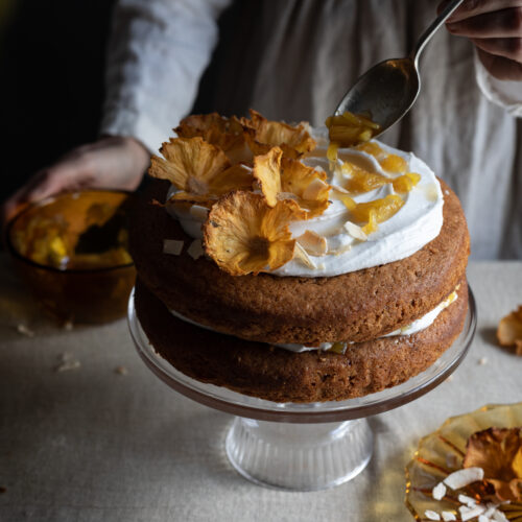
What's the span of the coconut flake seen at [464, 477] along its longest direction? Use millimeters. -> roughly 26 mm
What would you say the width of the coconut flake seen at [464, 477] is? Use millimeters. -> roughly 10 mm
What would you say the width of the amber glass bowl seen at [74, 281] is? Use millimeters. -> roughly 102 mm
